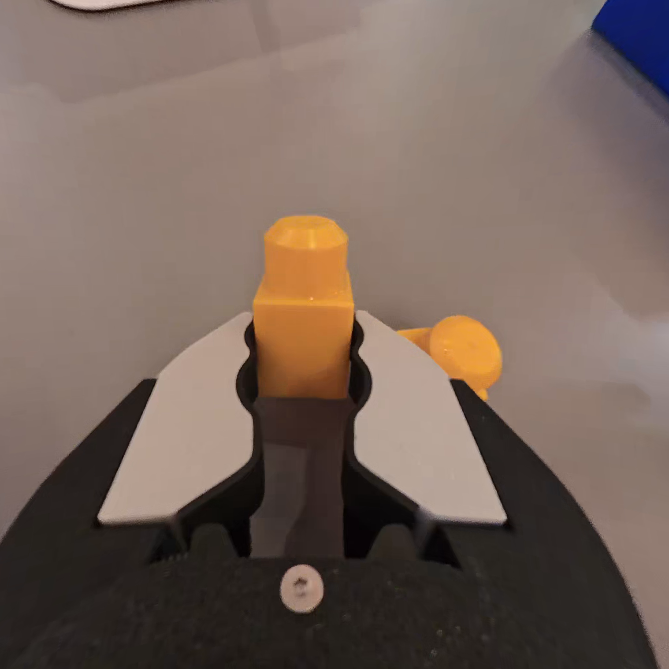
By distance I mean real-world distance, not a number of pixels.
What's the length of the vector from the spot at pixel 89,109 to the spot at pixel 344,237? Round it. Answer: 18 cm or so.
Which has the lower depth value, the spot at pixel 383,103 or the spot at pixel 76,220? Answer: The closer one is the spot at pixel 76,220.
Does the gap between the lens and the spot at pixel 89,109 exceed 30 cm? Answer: No
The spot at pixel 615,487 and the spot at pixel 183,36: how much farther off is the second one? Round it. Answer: 4 cm more distance.
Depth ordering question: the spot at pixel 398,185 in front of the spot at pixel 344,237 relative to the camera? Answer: No
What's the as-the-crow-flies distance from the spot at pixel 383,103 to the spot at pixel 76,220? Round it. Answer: I'd say 20 cm.
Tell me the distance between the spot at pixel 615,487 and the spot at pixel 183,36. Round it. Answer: I'd say 35 cm.
